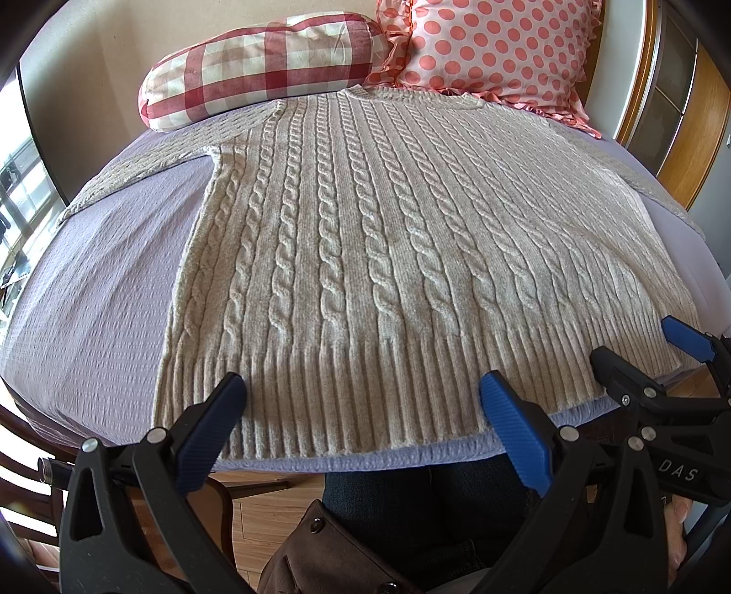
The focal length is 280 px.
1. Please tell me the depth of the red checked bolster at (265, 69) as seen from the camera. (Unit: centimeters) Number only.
28.8
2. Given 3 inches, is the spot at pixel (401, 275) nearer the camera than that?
no
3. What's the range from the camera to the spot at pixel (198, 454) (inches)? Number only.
2.5
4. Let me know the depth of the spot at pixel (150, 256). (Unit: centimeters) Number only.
16.0
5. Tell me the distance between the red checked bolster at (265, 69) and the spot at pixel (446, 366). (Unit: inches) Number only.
17.4
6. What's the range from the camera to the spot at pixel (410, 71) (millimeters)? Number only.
346
